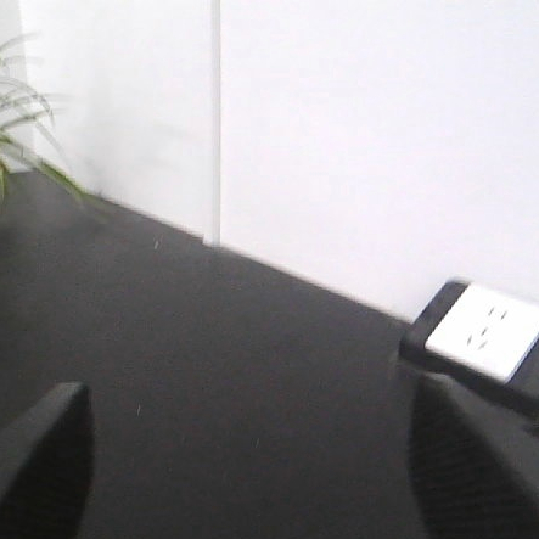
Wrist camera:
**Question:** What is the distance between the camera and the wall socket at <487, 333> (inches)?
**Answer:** About 22.6 inches

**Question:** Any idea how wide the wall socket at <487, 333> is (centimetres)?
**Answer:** About 8.4 centimetres

